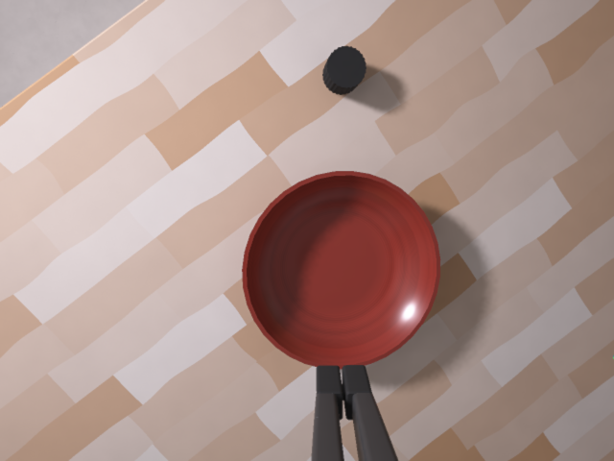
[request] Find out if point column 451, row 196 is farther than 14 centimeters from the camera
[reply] Yes.
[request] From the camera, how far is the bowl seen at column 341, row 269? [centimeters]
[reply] About 27.3 centimeters.
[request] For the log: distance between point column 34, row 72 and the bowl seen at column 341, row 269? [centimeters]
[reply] About 126.1 centimeters.
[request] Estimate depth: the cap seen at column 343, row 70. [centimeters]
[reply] About 24.3 centimeters.
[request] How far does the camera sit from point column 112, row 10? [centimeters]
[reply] About 108.2 centimeters.
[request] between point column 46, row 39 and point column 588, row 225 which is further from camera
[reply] Point column 46, row 39.
